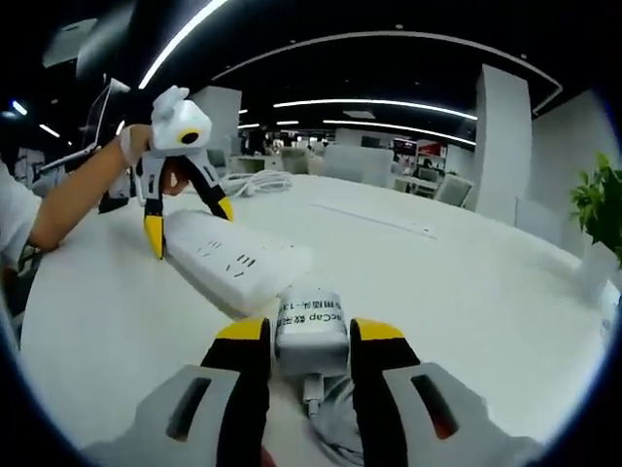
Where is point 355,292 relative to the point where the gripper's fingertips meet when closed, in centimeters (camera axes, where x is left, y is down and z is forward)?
(-2.9, -0.1, 5.0)

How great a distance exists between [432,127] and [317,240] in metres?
5.40

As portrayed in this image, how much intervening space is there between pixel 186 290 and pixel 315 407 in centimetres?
14.1

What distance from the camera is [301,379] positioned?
0.309ft

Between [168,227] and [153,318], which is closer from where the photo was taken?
[153,318]

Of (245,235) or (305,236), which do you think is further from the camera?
(305,236)

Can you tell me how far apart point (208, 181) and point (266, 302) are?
0.645 feet

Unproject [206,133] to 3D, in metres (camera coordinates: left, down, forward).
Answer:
(0.127, -0.121, 0.207)

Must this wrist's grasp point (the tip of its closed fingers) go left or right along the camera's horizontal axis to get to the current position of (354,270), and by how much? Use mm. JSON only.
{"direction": "right", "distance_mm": 35}

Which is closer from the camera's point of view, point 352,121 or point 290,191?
point 290,191

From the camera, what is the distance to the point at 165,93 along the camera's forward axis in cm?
15.4

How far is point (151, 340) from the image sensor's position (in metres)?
0.10

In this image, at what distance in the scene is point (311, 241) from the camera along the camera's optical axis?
274 millimetres

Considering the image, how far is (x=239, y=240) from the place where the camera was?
17.6 cm

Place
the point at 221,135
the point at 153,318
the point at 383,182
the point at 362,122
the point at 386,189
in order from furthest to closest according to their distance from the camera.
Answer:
the point at 362,122
the point at 221,135
the point at 383,182
the point at 386,189
the point at 153,318

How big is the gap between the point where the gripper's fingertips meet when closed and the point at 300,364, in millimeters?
48

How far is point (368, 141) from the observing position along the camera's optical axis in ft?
14.62

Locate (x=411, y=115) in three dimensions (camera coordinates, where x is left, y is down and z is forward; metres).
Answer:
(-2.446, -2.844, 3.952)

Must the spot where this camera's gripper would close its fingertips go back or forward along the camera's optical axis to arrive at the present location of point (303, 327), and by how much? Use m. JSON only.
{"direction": "back", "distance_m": 0.033}

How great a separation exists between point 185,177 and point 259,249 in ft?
0.63

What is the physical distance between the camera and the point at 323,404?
0.08m

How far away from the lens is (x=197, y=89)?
3.44m

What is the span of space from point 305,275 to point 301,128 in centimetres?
540.2

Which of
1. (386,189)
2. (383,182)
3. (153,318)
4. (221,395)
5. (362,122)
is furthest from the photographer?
(362,122)

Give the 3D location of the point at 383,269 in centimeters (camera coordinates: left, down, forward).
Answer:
(-8.2, 4.1, 22.0)

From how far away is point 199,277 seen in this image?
158mm

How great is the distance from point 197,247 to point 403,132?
548.2 centimetres
